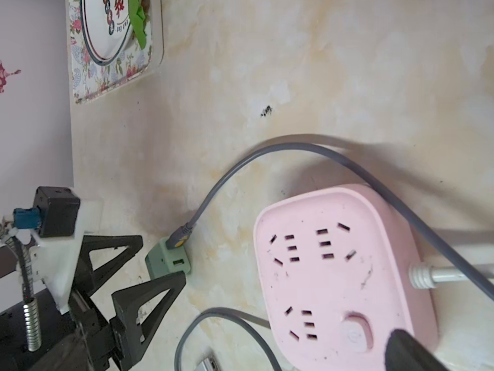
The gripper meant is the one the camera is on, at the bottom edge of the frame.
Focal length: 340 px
The pink power strip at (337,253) is located 10.3 centimeters from the end effector's fingertips.
